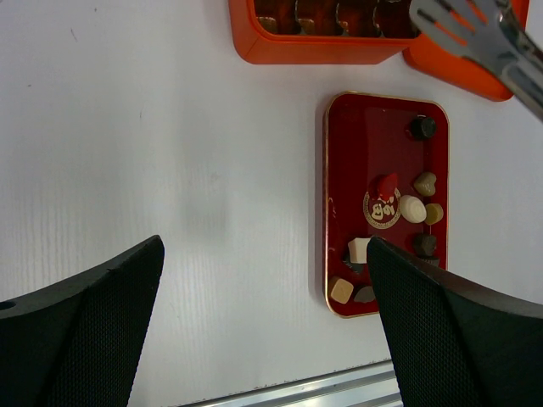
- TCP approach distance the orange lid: 30.9 centimeters
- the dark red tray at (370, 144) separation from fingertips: 26.8 centimeters
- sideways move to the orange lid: right 19.1 centimeters
